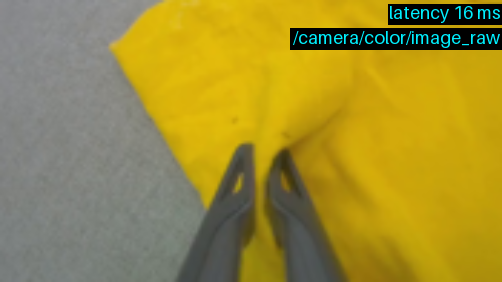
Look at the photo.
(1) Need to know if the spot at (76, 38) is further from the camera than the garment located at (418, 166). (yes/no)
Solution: Yes.
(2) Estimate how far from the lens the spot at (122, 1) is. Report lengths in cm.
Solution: 16.9
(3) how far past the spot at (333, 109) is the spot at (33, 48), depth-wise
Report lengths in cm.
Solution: 5.8
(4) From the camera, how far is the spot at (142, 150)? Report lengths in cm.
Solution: 14.5
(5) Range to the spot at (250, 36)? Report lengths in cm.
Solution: 13.7
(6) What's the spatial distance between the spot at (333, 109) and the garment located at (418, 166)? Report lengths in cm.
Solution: 3.7
